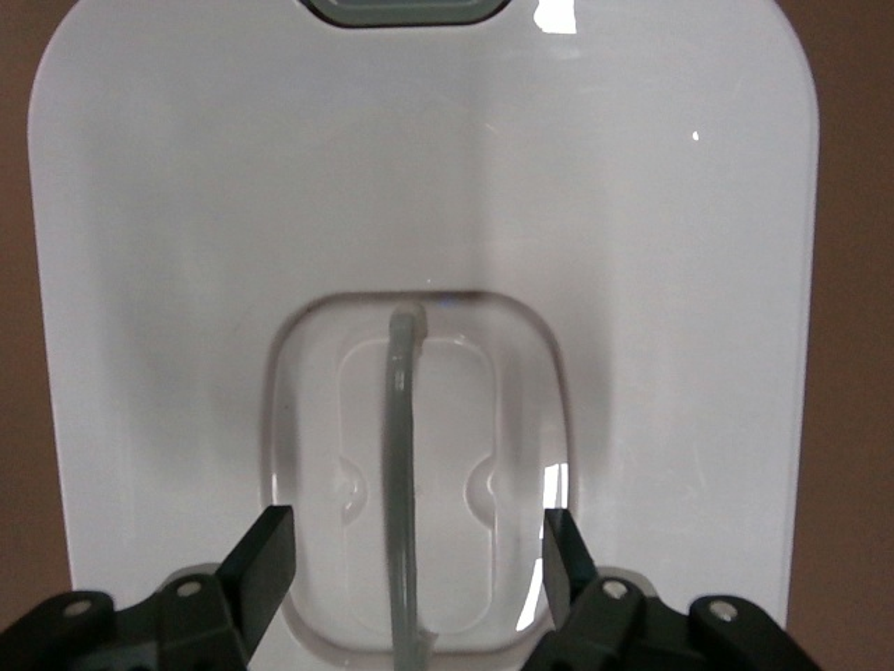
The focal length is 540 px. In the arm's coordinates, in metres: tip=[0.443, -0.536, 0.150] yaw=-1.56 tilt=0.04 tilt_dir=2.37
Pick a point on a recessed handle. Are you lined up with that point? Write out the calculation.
Recessed handle: at (404, 475)
Where the gripper would land: (419, 537)
Error right in the picture ≈ -0.004 m
Error up in the picture ≈ 0.021 m
Picture right, in the arm's axes = (cos(yaw), sin(yaw)) = (cos(-1.56), sin(-1.56)) = (0.011, -1.000)
Picture up, in the arm's axes = (-sin(yaw), cos(yaw)) = (1.000, 0.011)
Move = error right × picture right + error up × picture up = -0.004 × (0.011, -1.000) + 0.021 × (1.000, 0.011) = (0.021, 0.004) m
Goal = tip + move = (0.443, -0.536) + (0.021, 0.004) = (0.464, -0.532) m
Distance to move = √(0.021² + 0.004²) = 0.021 m
Lined up (within 0.02 m)? 0.021 ≥ 0.02, so no
